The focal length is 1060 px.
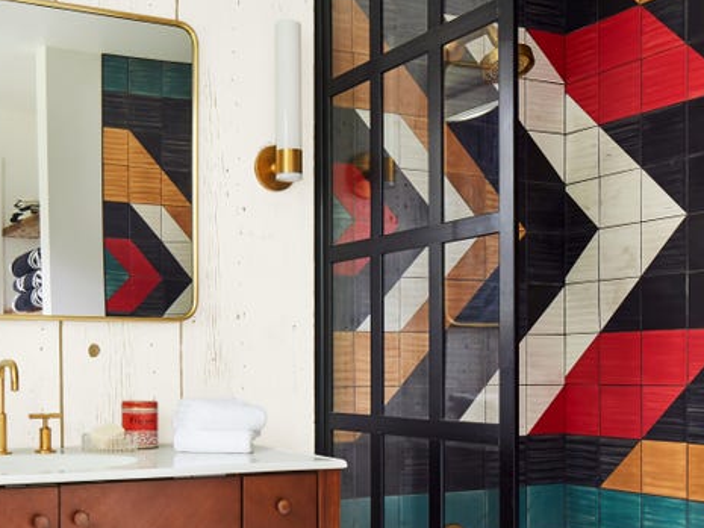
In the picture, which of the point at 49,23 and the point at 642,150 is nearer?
the point at 49,23

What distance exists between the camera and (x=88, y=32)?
2.45m

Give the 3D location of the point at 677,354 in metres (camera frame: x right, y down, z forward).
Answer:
(0.86, 0.24, 2.91)

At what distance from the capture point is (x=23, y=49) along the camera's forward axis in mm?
2371

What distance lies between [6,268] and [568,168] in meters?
1.76

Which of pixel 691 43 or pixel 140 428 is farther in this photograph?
pixel 691 43

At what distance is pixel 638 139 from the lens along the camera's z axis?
3.07 metres

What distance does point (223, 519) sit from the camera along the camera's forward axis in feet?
6.55

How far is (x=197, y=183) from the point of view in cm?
258

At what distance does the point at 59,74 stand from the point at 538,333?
63.7 inches

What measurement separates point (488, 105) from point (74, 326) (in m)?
1.05

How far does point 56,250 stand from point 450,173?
90cm

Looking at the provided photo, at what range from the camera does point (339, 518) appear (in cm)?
236

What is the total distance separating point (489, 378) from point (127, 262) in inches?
34.4

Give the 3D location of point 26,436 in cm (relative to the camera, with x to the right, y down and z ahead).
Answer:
(-72, 38, 232)

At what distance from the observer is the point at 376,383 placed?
8.37ft

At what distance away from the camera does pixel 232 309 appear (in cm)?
262

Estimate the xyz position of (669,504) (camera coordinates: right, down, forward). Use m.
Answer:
(0.84, 0.64, 2.91)

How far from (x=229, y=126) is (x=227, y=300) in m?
0.43

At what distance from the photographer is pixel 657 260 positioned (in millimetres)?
2985

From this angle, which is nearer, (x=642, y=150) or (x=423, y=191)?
(x=423, y=191)
